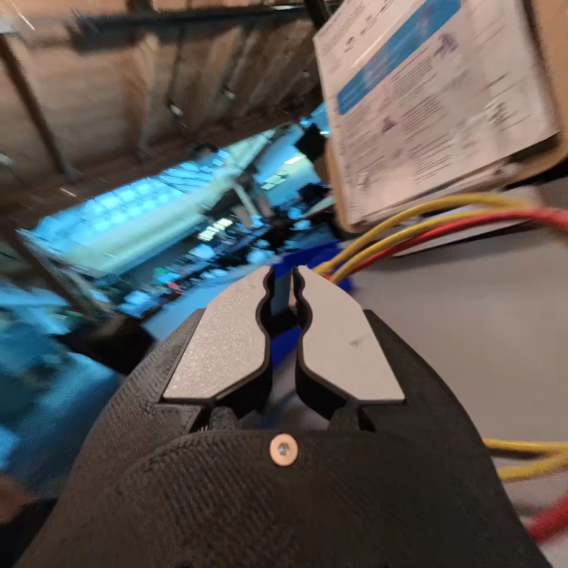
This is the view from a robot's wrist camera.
the surface at column 385, row 331 distance to camera: 84 millimetres
depth reading for the surface at column 30, row 30: 2176 millimetres
camera depth of the surface at column 406, row 138: 394 millimetres
